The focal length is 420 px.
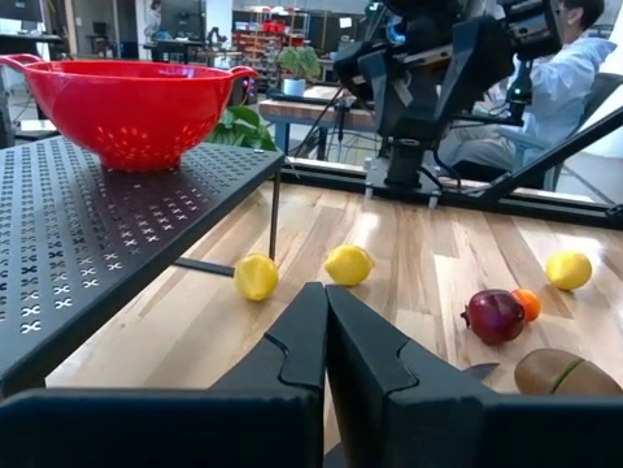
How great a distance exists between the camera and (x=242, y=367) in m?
0.06

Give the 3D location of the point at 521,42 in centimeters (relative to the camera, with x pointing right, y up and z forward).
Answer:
(16.0, 14.7, 33.1)

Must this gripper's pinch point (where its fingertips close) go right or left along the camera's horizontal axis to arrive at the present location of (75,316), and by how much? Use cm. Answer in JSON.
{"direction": "left", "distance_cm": 9.3}

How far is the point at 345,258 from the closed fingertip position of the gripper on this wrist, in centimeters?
34.7

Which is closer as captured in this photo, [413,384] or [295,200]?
[413,384]

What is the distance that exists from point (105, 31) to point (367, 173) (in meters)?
4.49

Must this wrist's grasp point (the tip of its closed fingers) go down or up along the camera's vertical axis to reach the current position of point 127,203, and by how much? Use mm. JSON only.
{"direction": "up", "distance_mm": 39}

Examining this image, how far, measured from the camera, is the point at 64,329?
0.482 feet

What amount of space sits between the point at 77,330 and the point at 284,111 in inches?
65.09

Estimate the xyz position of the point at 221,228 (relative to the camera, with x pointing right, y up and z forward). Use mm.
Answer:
(-123, 8, 566)

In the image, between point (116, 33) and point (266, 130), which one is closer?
point (266, 130)

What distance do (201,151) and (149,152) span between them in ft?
0.31

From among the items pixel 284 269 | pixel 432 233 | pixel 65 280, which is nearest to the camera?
pixel 65 280

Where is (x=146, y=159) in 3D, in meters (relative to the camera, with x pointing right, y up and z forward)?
(-0.122, 0.055, 0.302)

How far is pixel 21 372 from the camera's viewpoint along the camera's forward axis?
129 millimetres

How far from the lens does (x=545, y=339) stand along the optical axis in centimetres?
41.0

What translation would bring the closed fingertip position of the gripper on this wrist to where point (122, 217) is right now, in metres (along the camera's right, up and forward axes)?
(-0.113, 0.029, 0.127)

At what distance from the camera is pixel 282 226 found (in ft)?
1.92

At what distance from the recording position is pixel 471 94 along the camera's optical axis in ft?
1.08

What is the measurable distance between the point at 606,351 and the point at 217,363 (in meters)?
0.36

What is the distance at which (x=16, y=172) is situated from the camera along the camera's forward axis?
29.0cm

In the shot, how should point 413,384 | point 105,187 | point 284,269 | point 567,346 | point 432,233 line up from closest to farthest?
point 413,384 < point 105,187 < point 567,346 < point 284,269 < point 432,233

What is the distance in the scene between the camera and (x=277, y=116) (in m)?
1.72

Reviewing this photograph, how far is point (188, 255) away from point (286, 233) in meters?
0.14

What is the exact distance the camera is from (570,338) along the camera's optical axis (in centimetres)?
41.7

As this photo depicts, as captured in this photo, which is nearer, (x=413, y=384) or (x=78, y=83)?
(x=413, y=384)

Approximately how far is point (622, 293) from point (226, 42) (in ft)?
13.78
